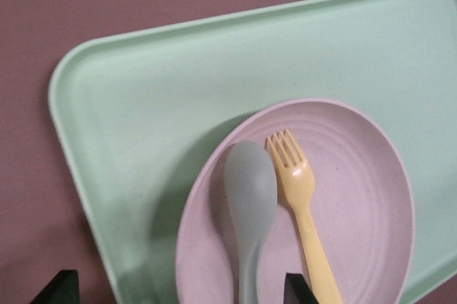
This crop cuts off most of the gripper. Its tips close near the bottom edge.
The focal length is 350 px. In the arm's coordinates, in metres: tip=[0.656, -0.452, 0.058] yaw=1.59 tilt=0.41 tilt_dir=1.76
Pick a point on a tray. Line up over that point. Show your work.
Tray: pixel (144, 102)
Spot straight below the gripper: (152, 260)
Error right in the picture ≈ -0.003 m
Error up in the picture ≈ 0.097 m
Picture right, in the arm's axes = (cos(yaw), sin(yaw)) = (cos(1.59), sin(1.59)) = (-0.019, 1.000)
Picture up, in the arm's axes = (-sin(yaw), cos(yaw)) = (-1.000, -0.019)
Move = error right × picture right + error up × picture up = -0.003 × (-0.019, 1.000) + 0.097 × (-1.000, -0.019) = (-0.097, -0.005) m
Target = tip + move = (0.656, -0.452) + (-0.097, -0.005) = (0.559, -0.457) m
Distance to move = √((-0.097)² + (-0.005)²) = 0.097 m
Lined up already (within 0.02 m)? 0.097 ≥ 0.02, so no
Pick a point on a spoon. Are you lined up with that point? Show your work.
Spoon: pixel (250, 182)
Spot straight below the gripper: (152, 260)
Error right in the picture ≈ 0.056 m
Error up in the picture ≈ 0.047 m
Picture right, in the arm's axes = (cos(yaw), sin(yaw)) = (cos(1.59), sin(1.59)) = (-0.019, 1.000)
Picture up, in the arm's axes = (-sin(yaw), cos(yaw)) = (-1.000, -0.019)
Move = error right × picture right + error up × picture up = 0.056 × (-0.019, 1.000) + 0.047 × (-1.000, -0.019) = (-0.048, 0.055) m
Target = tip + move = (0.656, -0.452) + (-0.048, 0.055) = (0.608, -0.397) m
Distance to move = √((-0.048)² + 0.055²) = 0.073 m
Lined up (within 0.02 m)? 0.073 ≥ 0.02, so no
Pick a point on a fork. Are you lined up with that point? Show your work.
Fork: pixel (292, 165)
Spot straight below the gripper: (152, 260)
Error right in the picture ≈ 0.092 m
Error up in the picture ≈ 0.056 m
Picture right, in the arm's axes = (cos(yaw), sin(yaw)) = (cos(1.59), sin(1.59)) = (-0.019, 1.000)
Picture up, in the arm's axes = (-sin(yaw), cos(yaw)) = (-1.000, -0.019)
Move = error right × picture right + error up × picture up = 0.092 × (-0.019, 1.000) + 0.056 × (-1.000, -0.019) = (-0.058, 0.091) m
Target = tip + move = (0.656, -0.452) + (-0.058, 0.091) = (0.598, -0.361) m
Distance to move = √((-0.058)² + 0.091²) = 0.108 m
Lined up (within 0.02 m)? 0.108 ≥ 0.02, so no
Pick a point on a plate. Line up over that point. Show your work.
Plate: pixel (362, 201)
Spot straight below the gripper: (152, 260)
Error right in the picture ≈ 0.167 m
Error up in the picture ≈ 0.025 m
Picture right, in the arm's axes = (cos(yaw), sin(yaw)) = (cos(1.59), sin(1.59)) = (-0.019, 1.000)
Picture up, in the arm's axes = (-sin(yaw), cos(yaw)) = (-1.000, -0.019)
Move = error right × picture right + error up × picture up = 0.167 × (-0.019, 1.000) + 0.025 × (-1.000, -0.019) = (-0.028, 0.167) m
Target = tip + move = (0.656, -0.452) + (-0.028, 0.167) = (0.628, -0.285) m
Distance to move = √((-0.028)² + 0.167²) = 0.169 m
Lined up already (within 0.02 m)? 0.169 ≥ 0.02, so no
